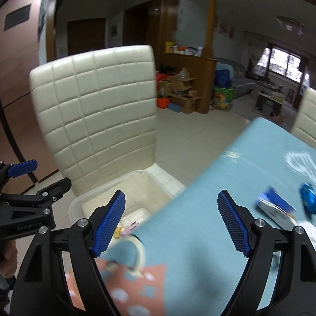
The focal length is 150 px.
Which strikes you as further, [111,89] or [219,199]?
[111,89]

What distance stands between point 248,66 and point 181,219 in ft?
19.903

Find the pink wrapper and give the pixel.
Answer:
[130,228]

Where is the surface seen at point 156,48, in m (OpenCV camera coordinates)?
(-0.064, -1.819, 2.009)

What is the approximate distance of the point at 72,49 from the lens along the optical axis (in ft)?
8.024

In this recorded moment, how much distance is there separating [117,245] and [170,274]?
75 mm

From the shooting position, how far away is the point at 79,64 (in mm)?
310

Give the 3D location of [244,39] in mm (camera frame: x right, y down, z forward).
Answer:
(3024, -4314, 3444)

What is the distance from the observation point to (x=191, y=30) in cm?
185.1

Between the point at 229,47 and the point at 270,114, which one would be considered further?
the point at 229,47

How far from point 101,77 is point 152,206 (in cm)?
43.7

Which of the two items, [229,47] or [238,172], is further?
[229,47]

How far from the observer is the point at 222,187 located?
22.4 cm

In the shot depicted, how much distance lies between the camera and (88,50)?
2.731 m

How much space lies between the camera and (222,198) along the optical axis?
102mm

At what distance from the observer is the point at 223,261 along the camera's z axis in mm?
136

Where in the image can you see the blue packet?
(311,198)

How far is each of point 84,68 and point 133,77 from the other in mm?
157

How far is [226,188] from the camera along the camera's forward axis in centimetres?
22.2
